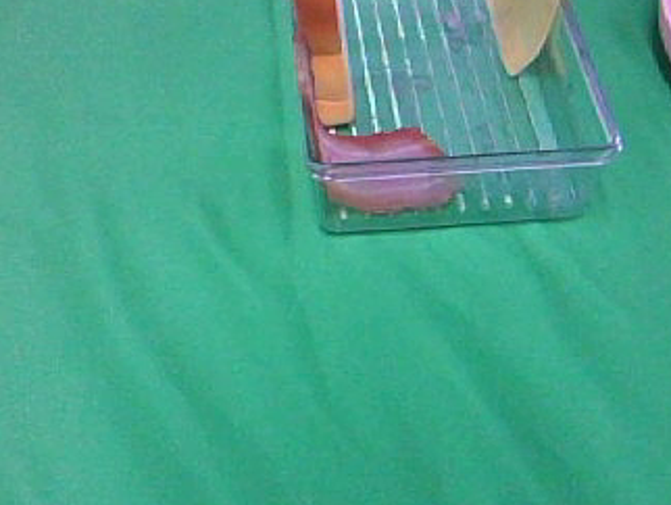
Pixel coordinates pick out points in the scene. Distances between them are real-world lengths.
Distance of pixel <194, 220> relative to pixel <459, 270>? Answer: About 12.1 centimetres
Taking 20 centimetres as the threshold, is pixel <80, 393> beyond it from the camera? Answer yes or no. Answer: Yes
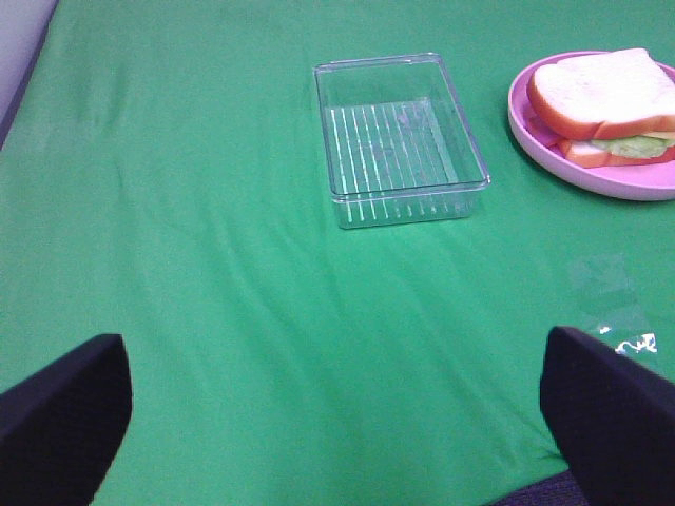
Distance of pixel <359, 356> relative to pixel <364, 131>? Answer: About 25.5 centimetres
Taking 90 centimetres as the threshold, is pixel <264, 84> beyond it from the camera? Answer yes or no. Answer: No
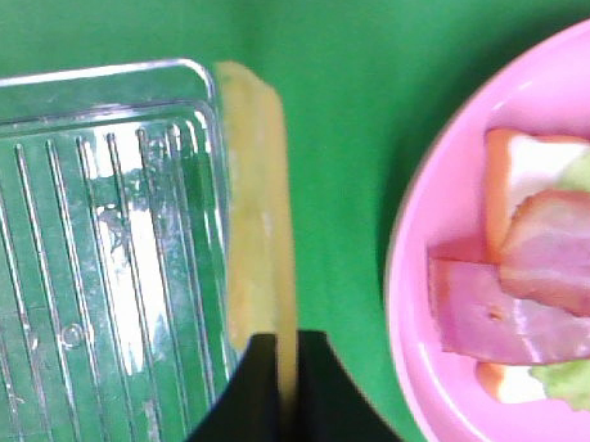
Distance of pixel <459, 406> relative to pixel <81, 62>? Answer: About 20.1 centimetres
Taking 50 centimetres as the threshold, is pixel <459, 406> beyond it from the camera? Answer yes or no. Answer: No
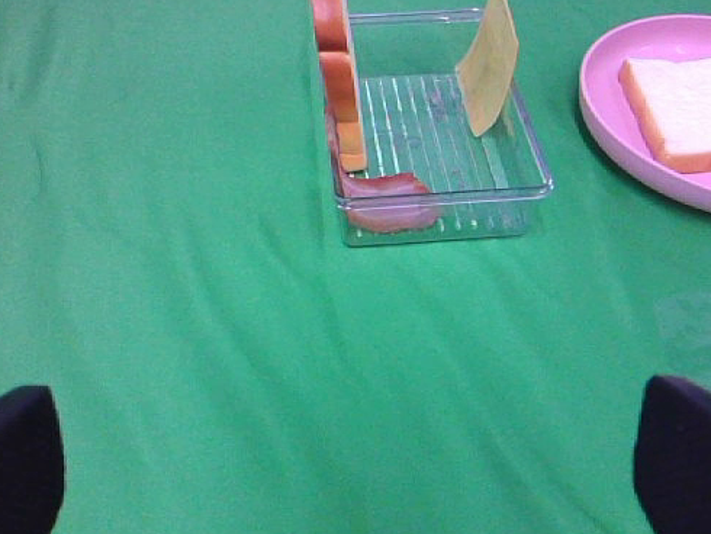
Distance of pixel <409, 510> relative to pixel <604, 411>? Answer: About 12.1 centimetres
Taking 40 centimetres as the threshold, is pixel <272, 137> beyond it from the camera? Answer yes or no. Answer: Yes
